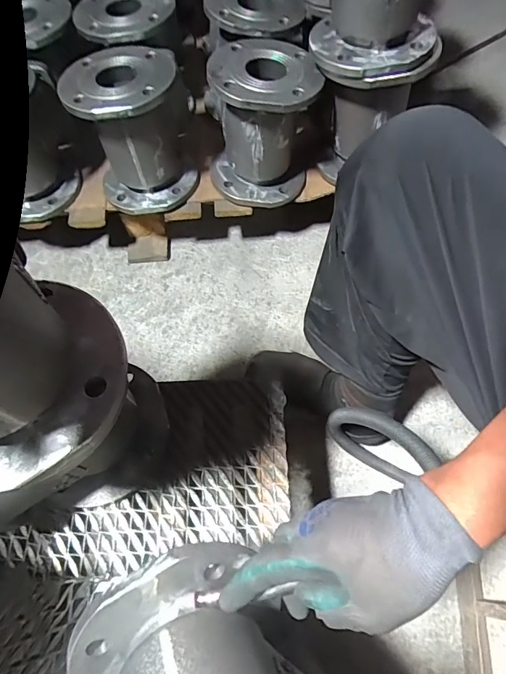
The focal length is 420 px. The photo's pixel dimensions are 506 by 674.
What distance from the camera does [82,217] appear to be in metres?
0.788

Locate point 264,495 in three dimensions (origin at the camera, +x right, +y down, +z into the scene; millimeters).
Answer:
(14, 189, 505)

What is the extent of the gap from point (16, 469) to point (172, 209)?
1.888 ft

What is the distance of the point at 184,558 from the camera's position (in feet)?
1.103

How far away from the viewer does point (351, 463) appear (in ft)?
2.340

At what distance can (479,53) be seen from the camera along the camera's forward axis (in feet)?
3.797

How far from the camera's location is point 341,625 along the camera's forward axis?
11.59 inches

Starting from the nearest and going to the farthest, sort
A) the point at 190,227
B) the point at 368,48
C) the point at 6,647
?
the point at 6,647, the point at 368,48, the point at 190,227

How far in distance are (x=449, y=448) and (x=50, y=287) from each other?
672mm

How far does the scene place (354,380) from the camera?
617 millimetres

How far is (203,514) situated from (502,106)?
1.217 meters

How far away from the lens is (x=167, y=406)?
56.0 centimetres

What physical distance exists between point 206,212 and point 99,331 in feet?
1.995

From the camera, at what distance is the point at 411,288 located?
400 mm

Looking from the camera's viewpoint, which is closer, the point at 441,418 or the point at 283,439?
the point at 283,439

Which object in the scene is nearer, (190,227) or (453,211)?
(453,211)

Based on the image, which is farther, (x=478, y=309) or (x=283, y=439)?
(x=283, y=439)

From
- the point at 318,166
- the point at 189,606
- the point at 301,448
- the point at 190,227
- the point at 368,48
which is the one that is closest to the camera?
the point at 189,606

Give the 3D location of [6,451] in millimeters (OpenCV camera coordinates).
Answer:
(-184, 86, 318)

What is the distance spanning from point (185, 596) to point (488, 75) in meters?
1.393

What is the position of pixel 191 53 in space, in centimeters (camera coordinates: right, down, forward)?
(-13.3, -60.9, 90.9)

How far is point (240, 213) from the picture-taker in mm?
796

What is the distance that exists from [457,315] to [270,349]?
1.539 feet
